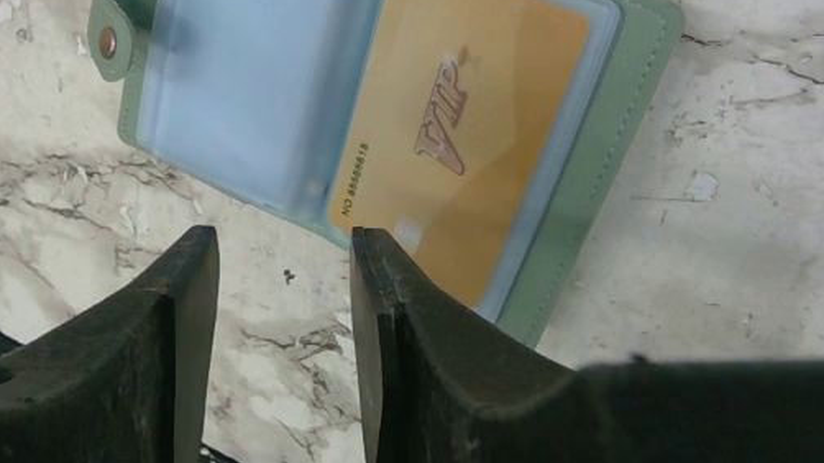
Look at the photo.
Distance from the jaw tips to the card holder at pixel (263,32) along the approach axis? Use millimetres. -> 83mm
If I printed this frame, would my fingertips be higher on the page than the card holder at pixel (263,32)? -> no
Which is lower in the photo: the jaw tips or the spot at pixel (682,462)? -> the spot at pixel (682,462)
